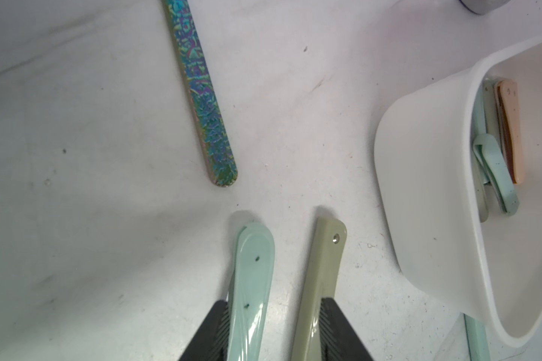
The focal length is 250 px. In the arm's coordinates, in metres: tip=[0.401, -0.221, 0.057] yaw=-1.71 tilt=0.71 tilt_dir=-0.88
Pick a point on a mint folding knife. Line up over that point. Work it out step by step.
Mint folding knife: at (252, 283)
Spot straight below the gripper: (265, 310)
Gap right in the image ≈ 0.013 m, after correcting for the viewing angle (in raw pixels, the point is left of the landing spot)
Gap up in the image ≈ -0.006 m, after correcting for the viewing angle (in raw pixels, the point is above the landing spot)
Image right, in the arm's axes = (cos(yaw), sin(yaw)) = (cos(-1.71), sin(-1.71)) = (-0.139, -0.990)
Image up, in the arm's axes = (-sin(yaw), cos(yaw)) = (0.990, -0.139)
Move = gap right × image right + gap up × image up = 0.013 × (-0.139, -0.990) + (-0.006) × (0.990, -0.139) = (-0.008, -0.012) m
New position = tip + move = (0.401, -0.221) + (-0.008, -0.012) = (0.393, -0.233) m
Distance to move = √((-0.008)² + (-0.012)²) = 0.014 m
Lined up already (within 0.02 m)? 0.014 < 0.02, so yes
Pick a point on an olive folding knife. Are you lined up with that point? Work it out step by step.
Olive folding knife: at (318, 283)
Spot straight below the gripper: (265, 310)
Gap right in the image ≈ 0.052 m
Gap up in the image ≈ -0.011 m, after correcting for the viewing angle (in raw pixels, the point is above the landing spot)
Image right, in the arm's axes = (cos(yaw), sin(yaw)) = (cos(-1.71), sin(-1.71)) = (-0.139, -0.990)
Image up, in the arm's axes = (-sin(yaw), cos(yaw)) = (0.990, -0.139)
Move = gap right × image right + gap up × image up = 0.052 × (-0.139, -0.990) + (-0.011) × (0.990, -0.139) = (-0.018, -0.050) m
New position = tip + move = (0.401, -0.221) + (-0.018, -0.050) = (0.383, -0.271) m
Distance to move = √((-0.018)² + (-0.050)²) = 0.053 m
Lined up (within 0.02 m)? 0.053 ≥ 0.02, so no
